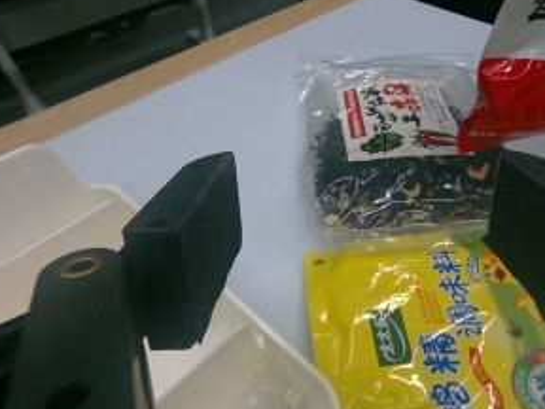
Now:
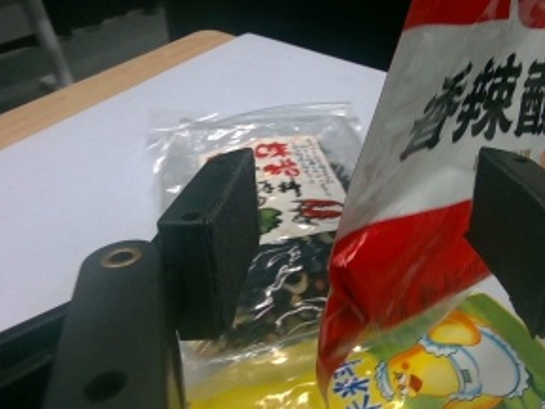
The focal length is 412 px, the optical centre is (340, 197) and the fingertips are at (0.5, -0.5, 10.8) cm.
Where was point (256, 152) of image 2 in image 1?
[384, 90]
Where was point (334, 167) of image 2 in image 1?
[450, 109]
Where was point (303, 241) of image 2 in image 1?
[419, 159]
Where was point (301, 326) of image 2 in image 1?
[412, 222]
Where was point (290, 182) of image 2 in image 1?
[412, 115]
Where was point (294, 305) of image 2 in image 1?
[408, 205]
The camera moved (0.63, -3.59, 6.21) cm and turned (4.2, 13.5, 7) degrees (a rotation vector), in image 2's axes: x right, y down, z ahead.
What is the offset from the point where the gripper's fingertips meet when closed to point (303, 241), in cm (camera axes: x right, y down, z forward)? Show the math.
Match in image 1: (419, 159)
Lens distortion: small
Without the rotation = (419, 159) rotated by (-4.2, -13.5, -7) degrees = (318, 186)
Parallax in y = 186 - 241 = -55 px
Pixels from centre = 186 - 197 = -11 px
Depth = (focal length · move down - pixels from centre · move ahead) / parallax = (412 · (-3.59) - (-11) · 6.21) / (-55) = (-1479.08 - (-68.31)) / (-55) = -1410.77 / (-55) = 25.7 cm
Right of the camera = (x - centre x) · depth / focal length = (303 - 340) · 25.7 / 412 = -2.3 cm
Down from the camera = (y - centre y) · depth / focal length = (241 - 197) · 25.7 / 412 = 2.7 cm
Offset = (right, down, depth) - fingertips = (-2.3, 2.7, 25.7) - (0.5, -0.5, 10.8) = (-2.8, 3.2, 14.9) cm
If I closed now, would that point be between the fingertips? no
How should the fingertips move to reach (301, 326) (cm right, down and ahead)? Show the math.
Match in image 1: (412, 222)
Lens distortion: small
Without the rotation = (412, 222) rotated by (-4.2, -13.5, -7) degrees = (319, 249)
Parallax in y = 249 - 326 = -77 px
Pixels from centre = 249 - 197 = 52 px
Depth = (focal length · move down - pixels from centre · move ahead) / parallax = (412 · (-3.59) - 52 · 6.21) / (-77) = (-1479.08 - 322.92) / (-77) = -1802 / (-77) = 23.4 cm
Right of the camera = (x - centre x) · depth / focal length = (301 - 340) · 23.4 / 412 = -2.2 cm
Down from the camera = (y - centre y) · depth / focal length = (326 - 197) · 23.4 / 412 = 7.3 cm
Offset = (right, down, depth) - fingertips = (-2.2, 7.3, 23.4) - (0.5, -0.5, 10.8) = (-2.7, 7.8, 12.6) cm
If I closed now, would that point be between the fingertips? no
